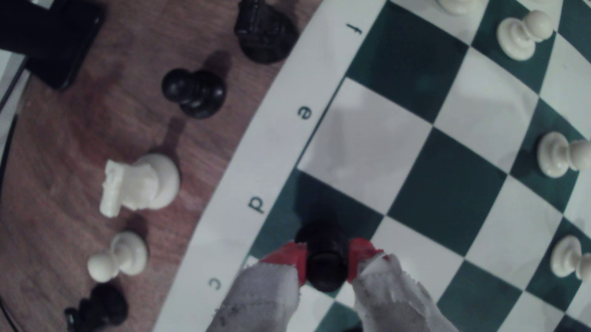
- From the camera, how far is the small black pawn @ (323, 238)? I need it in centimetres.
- 11.7 cm
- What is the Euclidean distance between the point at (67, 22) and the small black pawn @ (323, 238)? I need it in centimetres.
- 15.8 cm
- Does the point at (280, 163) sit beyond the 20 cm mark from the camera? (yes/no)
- no
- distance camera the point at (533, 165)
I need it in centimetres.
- 13.2 cm
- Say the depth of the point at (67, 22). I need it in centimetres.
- 13.3 cm
